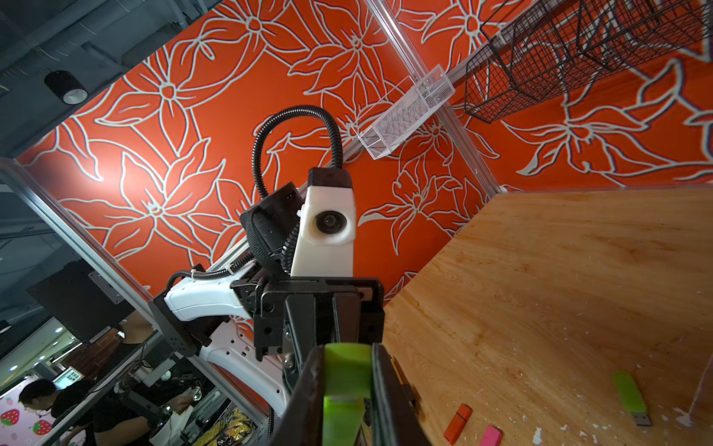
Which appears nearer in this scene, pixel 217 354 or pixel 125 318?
pixel 217 354

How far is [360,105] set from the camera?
0.78 metres

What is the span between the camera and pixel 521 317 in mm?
454

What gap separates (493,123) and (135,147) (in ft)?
3.26

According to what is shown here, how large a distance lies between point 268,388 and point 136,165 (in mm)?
631

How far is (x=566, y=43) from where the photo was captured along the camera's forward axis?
450 mm

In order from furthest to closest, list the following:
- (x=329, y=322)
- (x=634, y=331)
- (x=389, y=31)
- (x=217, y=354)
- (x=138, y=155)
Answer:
(x=389, y=31) > (x=138, y=155) > (x=217, y=354) > (x=634, y=331) > (x=329, y=322)

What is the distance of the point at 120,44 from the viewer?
2.06m

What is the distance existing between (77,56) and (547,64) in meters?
2.96

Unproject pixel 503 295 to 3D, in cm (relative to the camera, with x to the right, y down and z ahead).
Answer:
(32.1, 15.0, 51.7)

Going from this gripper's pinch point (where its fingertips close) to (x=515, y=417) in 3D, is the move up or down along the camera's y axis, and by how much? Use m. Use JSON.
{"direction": "down", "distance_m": 0.210}

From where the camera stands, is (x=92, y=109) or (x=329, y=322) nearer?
(x=329, y=322)

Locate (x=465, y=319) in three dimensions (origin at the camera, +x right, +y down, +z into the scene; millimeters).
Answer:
(250, 204, 536)

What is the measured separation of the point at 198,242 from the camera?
71.2 centimetres

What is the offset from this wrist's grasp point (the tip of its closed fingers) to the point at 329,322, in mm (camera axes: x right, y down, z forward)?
(-15, 21, 89)

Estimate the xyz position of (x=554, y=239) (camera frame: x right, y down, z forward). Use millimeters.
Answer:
(444, 44, 538)

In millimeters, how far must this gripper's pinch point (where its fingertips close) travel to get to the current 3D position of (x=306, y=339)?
69

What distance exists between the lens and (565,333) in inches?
15.27

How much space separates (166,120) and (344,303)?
2.501 feet

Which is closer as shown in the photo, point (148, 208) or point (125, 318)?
point (148, 208)

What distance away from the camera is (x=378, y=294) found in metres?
0.21

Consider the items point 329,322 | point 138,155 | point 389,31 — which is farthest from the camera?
point 389,31

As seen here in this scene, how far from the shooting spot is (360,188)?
803 millimetres

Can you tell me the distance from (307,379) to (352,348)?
2.0cm

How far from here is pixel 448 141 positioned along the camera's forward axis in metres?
0.86

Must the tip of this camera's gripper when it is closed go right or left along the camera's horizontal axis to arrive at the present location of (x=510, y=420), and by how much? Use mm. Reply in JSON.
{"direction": "right", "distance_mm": 227}

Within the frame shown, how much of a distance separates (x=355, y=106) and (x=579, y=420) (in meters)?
0.77
